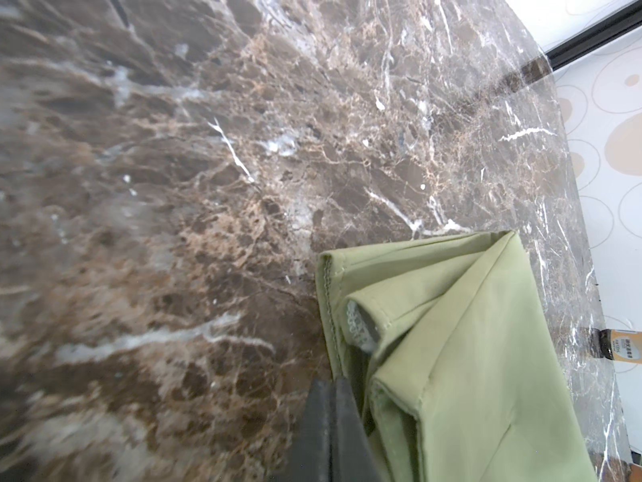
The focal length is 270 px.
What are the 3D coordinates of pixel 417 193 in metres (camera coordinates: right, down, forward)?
(0.064, -0.029, 0.176)

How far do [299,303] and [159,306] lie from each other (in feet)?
0.164

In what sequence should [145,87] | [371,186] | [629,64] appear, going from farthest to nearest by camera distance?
[629,64]
[371,186]
[145,87]

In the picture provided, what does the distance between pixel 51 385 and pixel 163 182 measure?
0.058 meters

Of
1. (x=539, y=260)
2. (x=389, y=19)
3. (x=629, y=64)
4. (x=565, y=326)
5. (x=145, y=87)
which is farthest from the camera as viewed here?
(x=629, y=64)

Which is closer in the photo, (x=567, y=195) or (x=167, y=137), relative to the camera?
(x=167, y=137)

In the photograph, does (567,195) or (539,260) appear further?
(567,195)

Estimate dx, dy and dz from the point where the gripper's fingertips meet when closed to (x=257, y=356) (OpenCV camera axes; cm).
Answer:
(-2.5, -1.1, 0.6)

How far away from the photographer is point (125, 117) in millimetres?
87

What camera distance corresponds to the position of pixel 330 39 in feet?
0.489

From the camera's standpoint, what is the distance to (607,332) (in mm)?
413

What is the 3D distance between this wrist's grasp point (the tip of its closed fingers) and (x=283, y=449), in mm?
28

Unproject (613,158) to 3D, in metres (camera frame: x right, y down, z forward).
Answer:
(0.554, -0.146, 0.492)

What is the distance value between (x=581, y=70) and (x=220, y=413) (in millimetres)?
801

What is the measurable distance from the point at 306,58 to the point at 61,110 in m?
0.102

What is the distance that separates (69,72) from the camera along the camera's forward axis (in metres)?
0.081

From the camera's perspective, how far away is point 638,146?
0.468 m

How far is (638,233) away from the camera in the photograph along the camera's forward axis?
0.470 metres

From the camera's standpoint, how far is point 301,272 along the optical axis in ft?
0.382

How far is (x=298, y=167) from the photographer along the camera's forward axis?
0.123m

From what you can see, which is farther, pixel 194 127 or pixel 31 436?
pixel 194 127

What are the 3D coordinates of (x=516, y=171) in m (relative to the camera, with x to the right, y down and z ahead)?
(0.223, -0.074, 0.300)

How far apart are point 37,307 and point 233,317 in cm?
5.0

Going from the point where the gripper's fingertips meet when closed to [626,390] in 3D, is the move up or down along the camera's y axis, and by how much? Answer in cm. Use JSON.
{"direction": "down", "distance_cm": 19.4}

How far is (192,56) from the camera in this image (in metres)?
0.103

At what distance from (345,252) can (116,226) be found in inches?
3.35

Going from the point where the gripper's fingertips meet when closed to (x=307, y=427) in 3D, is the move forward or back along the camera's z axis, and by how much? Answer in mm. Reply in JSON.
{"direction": "back", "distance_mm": 23}
